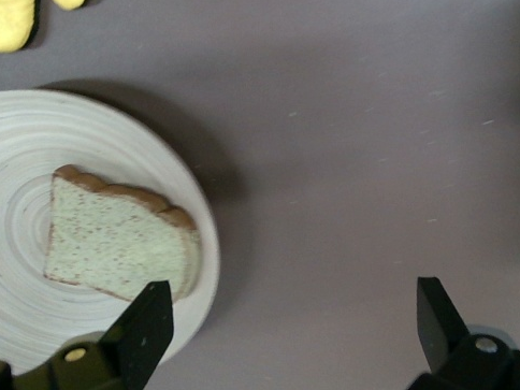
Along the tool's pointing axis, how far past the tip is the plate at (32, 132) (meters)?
0.208 m
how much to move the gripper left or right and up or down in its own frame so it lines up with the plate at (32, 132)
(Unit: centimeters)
Left 24.4 cm and up 3.8 cm
